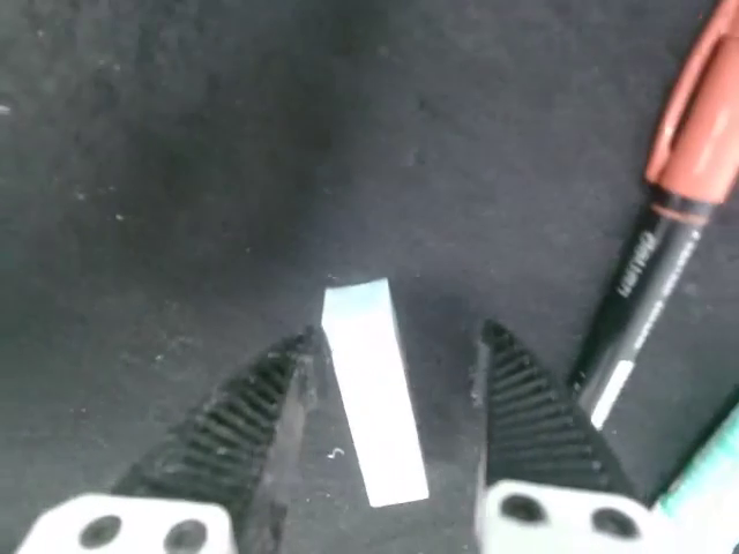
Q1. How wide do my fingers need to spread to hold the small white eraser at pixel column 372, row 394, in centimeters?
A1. 1.5 centimeters

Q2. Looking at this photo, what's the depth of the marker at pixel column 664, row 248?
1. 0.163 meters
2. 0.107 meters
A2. 2

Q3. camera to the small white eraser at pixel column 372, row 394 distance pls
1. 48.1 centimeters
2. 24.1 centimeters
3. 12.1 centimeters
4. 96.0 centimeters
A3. 3

